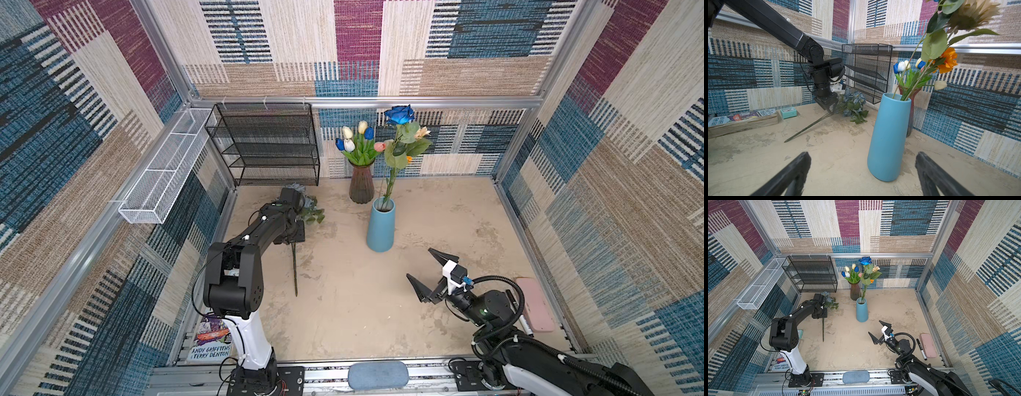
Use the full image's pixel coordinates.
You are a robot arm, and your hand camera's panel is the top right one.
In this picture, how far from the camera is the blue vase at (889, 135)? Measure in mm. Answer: 268 mm.
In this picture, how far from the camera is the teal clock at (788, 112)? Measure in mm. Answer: 537 mm.
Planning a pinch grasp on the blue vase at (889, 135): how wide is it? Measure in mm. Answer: 84 mm.
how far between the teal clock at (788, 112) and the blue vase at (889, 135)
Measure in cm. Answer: 50.5 cm.
